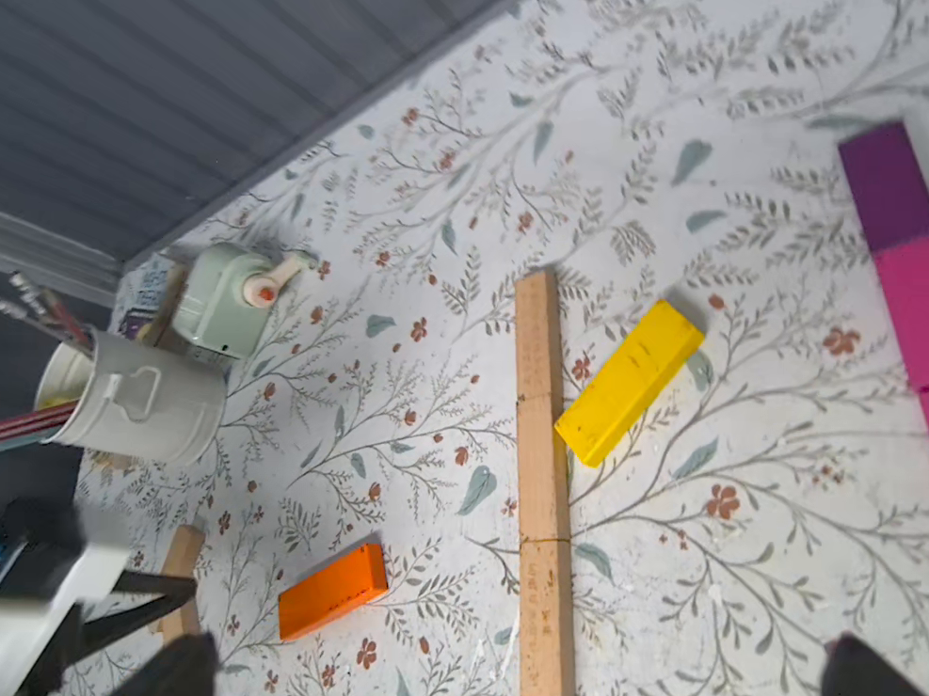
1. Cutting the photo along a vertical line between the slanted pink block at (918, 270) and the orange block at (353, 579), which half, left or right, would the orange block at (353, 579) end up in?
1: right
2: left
2
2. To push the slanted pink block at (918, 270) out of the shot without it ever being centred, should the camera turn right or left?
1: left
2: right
1
